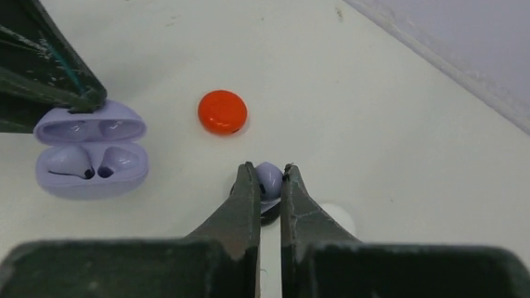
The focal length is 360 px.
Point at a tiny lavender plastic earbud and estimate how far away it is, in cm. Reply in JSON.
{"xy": [71, 160], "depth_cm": 16.0}
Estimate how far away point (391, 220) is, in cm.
35.8
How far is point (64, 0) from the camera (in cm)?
40.2
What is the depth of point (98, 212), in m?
0.288
